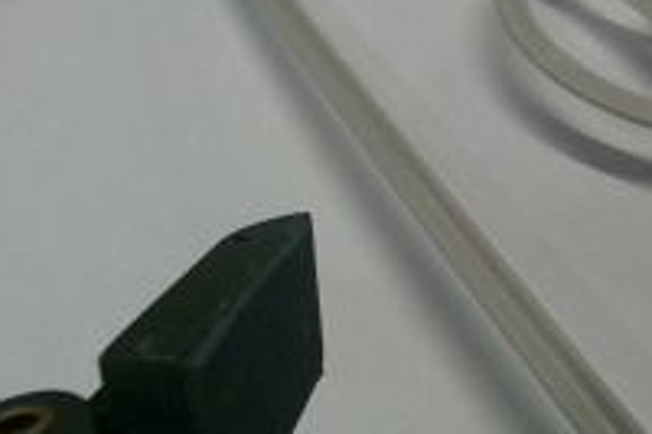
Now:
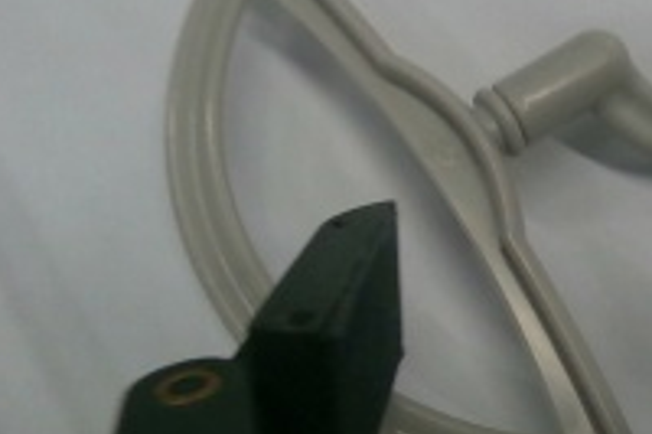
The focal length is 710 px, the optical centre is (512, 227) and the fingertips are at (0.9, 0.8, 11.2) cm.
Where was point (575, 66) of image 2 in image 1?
out of view
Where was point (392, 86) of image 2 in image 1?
out of view
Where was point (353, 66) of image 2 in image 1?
out of view
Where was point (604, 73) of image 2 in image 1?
out of view
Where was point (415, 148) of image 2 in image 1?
[627, 23]
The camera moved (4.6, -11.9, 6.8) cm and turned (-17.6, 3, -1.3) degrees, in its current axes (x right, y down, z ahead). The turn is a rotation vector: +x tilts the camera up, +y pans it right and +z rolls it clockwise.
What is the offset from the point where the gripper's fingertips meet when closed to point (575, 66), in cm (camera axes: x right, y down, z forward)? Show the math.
Match in image 1: out of view, so can't triangulate
Depth ≈ 12.6 cm
Right of the camera = (x - centre x) · depth / focal length = (575 - 512) · 12.6 / 710 = 1.1 cm
Down from the camera = (y - centre y) · depth / focal length = (66 - 227) · 12.6 / 710 = -2.9 cm
Offset = (right, down, depth) - fingertips = (1.1, -2.9, 12.6) - (0.9, 0.8, 11.2) = (0.2, -3.7, 1.4) cm
Is that point where the fingertips would close? no
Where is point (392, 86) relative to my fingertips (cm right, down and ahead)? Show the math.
Match in image 1: out of view, so can't triangulate
Depth ≈ 14.0 cm
Right of the camera = (x - centre x) · depth / focal length = (392 - 512) · 14.0 / 710 = -2.4 cm
Down from the camera = (y - centre y) · depth / focal length = (86 - 227) · 14.0 / 710 = -2.8 cm
Offset = (right, down, depth) - fingertips = (-2.4, -2.8, 14.0) - (0.9, 0.8, 11.2) = (-3.3, -3.6, 2.8) cm
Is that point where the fingertips would close? no
